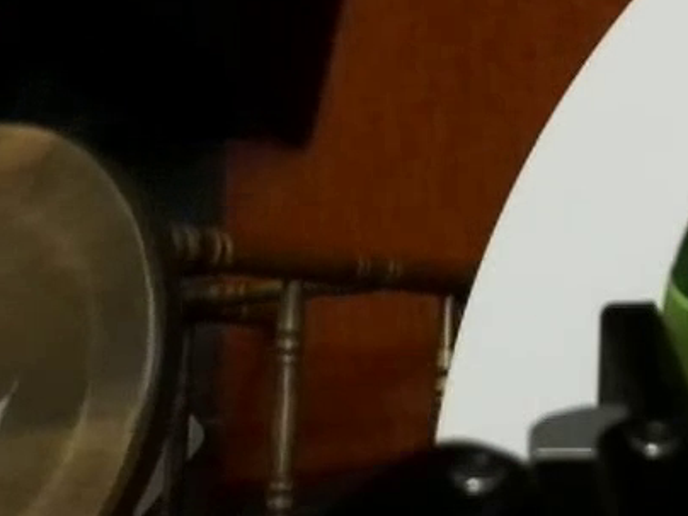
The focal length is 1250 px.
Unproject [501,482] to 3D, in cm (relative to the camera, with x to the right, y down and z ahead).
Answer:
(1.5, 2.1, 11.8)

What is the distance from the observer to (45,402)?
781 mm

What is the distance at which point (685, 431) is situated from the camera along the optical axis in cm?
12.7

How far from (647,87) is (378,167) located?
37.31 inches

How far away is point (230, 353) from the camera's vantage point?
55.78 inches

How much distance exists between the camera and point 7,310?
82.3cm

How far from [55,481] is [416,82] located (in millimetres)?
780

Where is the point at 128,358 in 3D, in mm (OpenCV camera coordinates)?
(-124, 59, 748)

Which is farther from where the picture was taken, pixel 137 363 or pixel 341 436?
pixel 341 436

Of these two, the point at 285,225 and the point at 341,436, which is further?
the point at 285,225

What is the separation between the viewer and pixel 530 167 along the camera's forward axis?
0.486 metres

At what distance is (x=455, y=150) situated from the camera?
135.9 cm

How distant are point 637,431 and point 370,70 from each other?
1.355 meters

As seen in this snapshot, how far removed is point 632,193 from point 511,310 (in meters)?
0.063

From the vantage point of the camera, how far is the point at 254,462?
135.8 cm

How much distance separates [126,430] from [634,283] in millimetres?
377

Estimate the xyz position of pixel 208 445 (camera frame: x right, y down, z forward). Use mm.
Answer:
(-146, 207, 1401)

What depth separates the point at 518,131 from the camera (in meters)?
1.321

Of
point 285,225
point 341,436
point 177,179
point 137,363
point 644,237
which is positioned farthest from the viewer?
point 177,179

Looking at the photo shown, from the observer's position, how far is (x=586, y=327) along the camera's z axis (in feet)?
1.480

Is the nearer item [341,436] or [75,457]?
[75,457]

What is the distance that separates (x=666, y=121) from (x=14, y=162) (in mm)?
518

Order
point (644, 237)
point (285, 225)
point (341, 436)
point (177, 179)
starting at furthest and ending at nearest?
point (177, 179) → point (285, 225) → point (341, 436) → point (644, 237)
